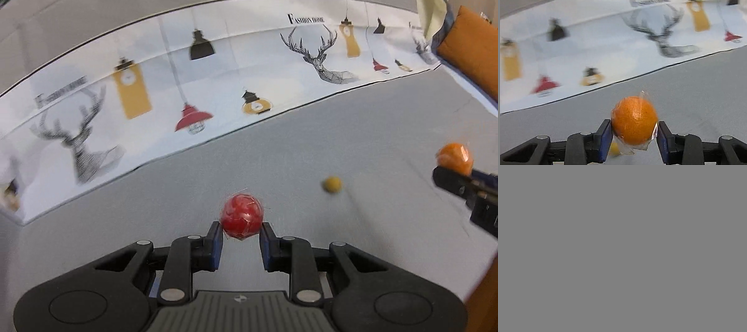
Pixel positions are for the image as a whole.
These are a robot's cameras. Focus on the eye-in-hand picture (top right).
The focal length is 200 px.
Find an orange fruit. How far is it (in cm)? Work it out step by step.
Position in the image: (635, 124)
Opposite edges: (624, 142), (641, 98)
Size in the image = √((641 − 624)² + (142 − 98)²) = 47 px
Actual size ≈ 3.2 cm
Distance = focal length × actual size / size in the image = 200 × 3.2 / 47 = 13.6 cm
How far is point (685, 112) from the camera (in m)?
0.38
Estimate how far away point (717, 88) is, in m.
0.42
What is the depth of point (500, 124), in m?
0.41
